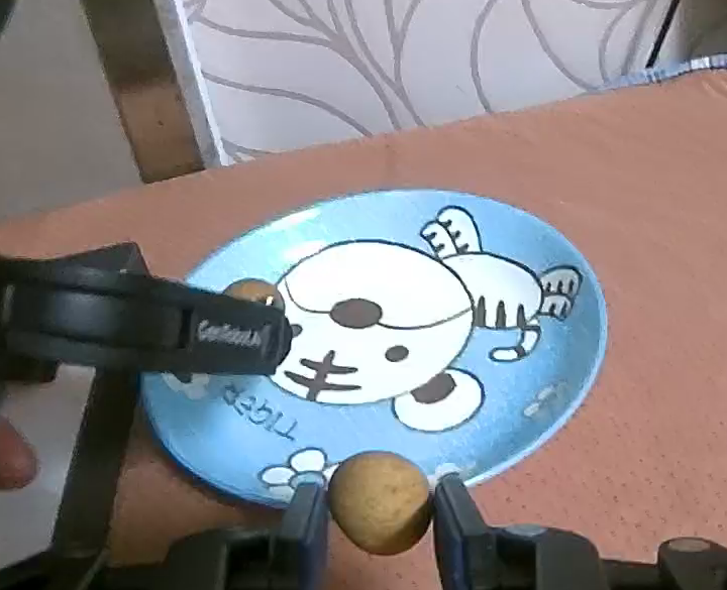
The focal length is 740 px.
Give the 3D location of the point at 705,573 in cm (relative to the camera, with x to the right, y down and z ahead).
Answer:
(4.1, 3.3, 7.8)

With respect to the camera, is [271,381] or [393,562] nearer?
[393,562]

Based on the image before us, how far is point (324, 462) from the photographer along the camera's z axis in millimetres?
304

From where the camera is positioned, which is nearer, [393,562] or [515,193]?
[393,562]

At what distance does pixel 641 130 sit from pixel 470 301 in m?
0.221

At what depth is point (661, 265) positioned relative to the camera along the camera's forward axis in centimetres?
37.3

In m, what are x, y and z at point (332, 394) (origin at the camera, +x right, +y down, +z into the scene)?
(-0.014, 0.045, 0.334)

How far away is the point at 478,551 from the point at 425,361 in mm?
240

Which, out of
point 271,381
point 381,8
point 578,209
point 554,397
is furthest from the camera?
point 381,8

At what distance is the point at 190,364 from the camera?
164mm

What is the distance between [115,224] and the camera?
50.3 cm

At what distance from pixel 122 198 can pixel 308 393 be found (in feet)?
0.910

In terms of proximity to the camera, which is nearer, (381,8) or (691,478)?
(691,478)

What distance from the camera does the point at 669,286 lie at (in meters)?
0.359

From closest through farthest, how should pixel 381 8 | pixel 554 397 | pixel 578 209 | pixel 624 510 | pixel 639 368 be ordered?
pixel 624 510 → pixel 554 397 → pixel 639 368 → pixel 578 209 → pixel 381 8

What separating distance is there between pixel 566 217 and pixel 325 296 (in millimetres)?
147

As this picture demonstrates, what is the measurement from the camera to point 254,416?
1.085ft

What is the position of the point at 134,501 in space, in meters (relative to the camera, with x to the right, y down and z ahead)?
(-0.099, 0.089, 0.306)

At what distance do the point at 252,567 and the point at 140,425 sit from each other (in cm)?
26.2

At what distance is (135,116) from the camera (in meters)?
0.560

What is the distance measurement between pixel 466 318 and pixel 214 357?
0.675 feet

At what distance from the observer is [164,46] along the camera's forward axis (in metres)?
0.524

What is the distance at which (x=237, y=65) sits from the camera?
605 mm
